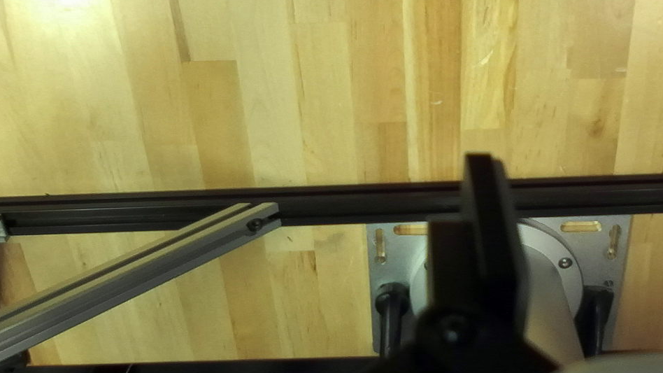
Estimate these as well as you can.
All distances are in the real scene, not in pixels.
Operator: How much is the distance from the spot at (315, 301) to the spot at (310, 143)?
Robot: around 5.3 inches
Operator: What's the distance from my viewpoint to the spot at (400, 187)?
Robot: around 20.1 inches
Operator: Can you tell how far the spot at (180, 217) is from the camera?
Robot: around 20.5 inches
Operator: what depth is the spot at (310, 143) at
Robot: around 19.8 inches
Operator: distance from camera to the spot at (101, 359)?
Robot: around 24.1 inches
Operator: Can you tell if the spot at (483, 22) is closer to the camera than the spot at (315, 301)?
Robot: yes
